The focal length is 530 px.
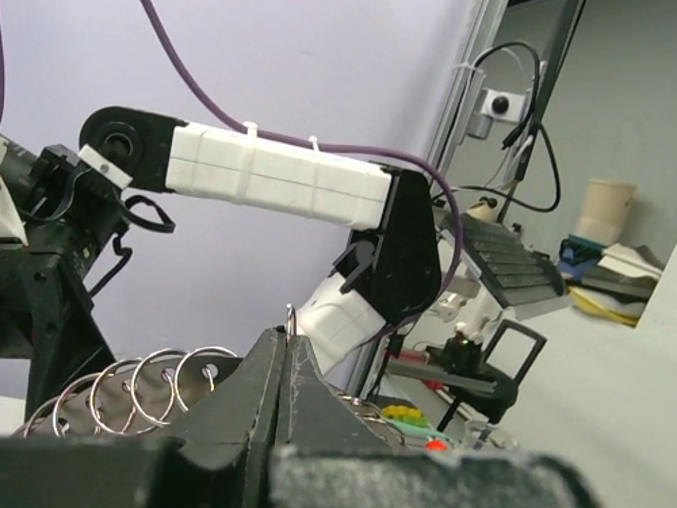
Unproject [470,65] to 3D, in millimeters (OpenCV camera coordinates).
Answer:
(175, -250, 732)

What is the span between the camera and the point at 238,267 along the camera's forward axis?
0.769 m

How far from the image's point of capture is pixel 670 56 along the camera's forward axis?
7.930ft

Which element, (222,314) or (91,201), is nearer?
(91,201)

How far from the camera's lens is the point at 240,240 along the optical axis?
2.491 feet

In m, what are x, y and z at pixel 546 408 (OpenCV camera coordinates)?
(0.965, 0.719, 2.493)

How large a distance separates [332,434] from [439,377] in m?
1.370

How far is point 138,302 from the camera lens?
74.2 cm

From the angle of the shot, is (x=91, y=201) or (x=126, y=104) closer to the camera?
(x=91, y=201)

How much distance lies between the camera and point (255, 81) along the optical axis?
70.8 centimetres

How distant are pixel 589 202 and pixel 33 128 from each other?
2.455m

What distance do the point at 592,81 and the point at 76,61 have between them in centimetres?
272.3

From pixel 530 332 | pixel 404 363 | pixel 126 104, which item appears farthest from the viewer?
pixel 530 332

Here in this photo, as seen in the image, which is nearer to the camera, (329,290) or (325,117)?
(329,290)

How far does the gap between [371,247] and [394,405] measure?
2.078ft

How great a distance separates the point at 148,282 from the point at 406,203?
1.462 feet

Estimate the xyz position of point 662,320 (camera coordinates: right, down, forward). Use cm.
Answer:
(126.6, 26.1, 213.5)

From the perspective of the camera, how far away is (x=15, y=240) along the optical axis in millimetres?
319

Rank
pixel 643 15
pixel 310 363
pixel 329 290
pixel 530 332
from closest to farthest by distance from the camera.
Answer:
pixel 310 363 → pixel 329 290 → pixel 530 332 → pixel 643 15

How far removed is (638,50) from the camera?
8.424 ft

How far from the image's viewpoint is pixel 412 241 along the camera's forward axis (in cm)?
45.4

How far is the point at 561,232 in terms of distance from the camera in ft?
8.977

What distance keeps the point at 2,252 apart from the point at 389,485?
1.131 feet
